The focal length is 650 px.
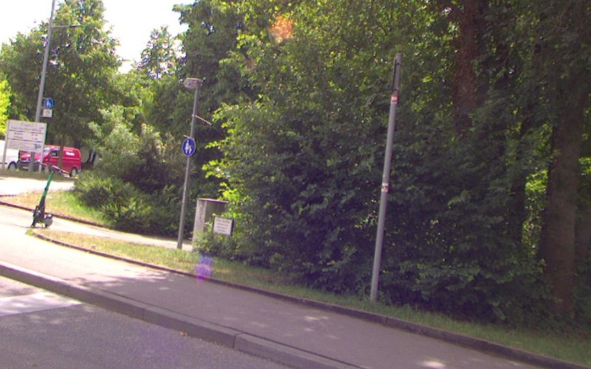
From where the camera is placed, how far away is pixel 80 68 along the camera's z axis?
94.1 feet

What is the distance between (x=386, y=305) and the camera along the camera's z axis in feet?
29.7

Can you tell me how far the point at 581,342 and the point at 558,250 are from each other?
5.04 feet

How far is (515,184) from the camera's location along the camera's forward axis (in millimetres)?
8178

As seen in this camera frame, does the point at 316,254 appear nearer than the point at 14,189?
Yes

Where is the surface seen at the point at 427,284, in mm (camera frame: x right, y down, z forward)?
(1638, 1204, 8523)

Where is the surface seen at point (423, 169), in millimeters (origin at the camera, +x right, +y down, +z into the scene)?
(1579, -183, 8412)

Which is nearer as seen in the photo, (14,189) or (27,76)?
(14,189)

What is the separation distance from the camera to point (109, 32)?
2867cm

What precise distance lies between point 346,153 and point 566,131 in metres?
2.88

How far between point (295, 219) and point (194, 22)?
688 inches

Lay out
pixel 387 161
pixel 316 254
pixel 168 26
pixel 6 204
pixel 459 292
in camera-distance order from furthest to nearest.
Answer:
pixel 168 26, pixel 6 204, pixel 316 254, pixel 459 292, pixel 387 161

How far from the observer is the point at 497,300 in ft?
27.7

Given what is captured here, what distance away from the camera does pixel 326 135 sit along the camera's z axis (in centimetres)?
925

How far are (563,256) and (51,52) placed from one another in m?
23.2

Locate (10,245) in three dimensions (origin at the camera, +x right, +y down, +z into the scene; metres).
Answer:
(-3.89, 0.81, 8.49)

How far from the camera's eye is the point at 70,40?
26.4 m

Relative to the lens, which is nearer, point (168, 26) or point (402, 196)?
point (402, 196)

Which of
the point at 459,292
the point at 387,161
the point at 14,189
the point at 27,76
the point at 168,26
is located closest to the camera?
the point at 387,161

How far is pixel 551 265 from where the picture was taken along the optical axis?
9537mm

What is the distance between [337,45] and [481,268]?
6431 millimetres

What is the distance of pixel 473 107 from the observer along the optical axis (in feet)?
32.5

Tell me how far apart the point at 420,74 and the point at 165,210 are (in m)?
13.6
